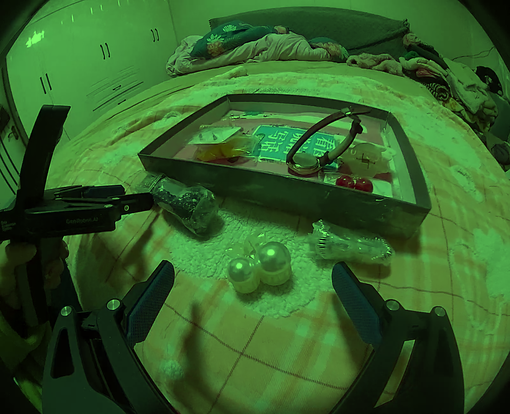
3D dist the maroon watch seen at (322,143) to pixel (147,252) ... 23.4 cm.
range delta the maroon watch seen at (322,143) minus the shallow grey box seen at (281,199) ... 6.9 cm.
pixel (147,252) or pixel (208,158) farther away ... Pixel (208,158).
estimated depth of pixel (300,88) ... 44.1 cm.
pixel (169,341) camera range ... 11.1 cm.
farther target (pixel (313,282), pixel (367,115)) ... Pixel (367,115).
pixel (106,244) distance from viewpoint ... 17.7 cm.
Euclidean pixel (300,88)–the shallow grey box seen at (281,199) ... 43.5 cm.
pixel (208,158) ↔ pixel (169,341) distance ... 20.0 cm.
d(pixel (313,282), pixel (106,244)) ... 21.8 cm.
